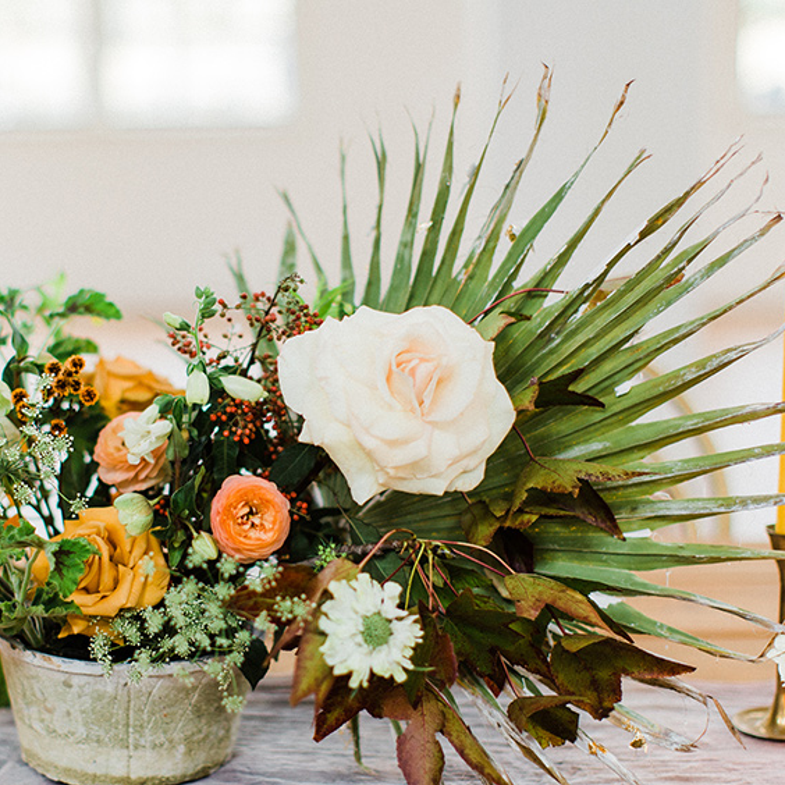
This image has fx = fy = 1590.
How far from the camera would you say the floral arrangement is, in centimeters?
91.7

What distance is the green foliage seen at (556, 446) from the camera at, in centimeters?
94.4

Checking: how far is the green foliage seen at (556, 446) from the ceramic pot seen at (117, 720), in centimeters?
30.6

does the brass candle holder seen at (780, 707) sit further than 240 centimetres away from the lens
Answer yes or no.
No

